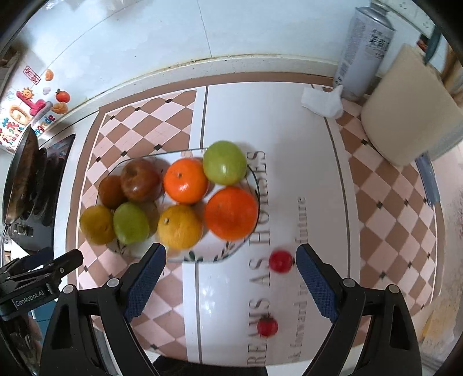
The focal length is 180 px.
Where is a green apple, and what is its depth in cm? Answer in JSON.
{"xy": [224, 162], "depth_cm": 19.4}
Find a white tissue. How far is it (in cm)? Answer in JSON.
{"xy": [327, 105], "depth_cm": 26.7}
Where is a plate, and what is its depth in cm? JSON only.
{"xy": [211, 248], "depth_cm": 22.7}
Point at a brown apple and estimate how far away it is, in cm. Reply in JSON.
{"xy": [140, 180], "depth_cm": 21.6}
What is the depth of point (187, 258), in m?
0.218
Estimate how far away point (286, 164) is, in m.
0.262
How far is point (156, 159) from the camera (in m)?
0.263
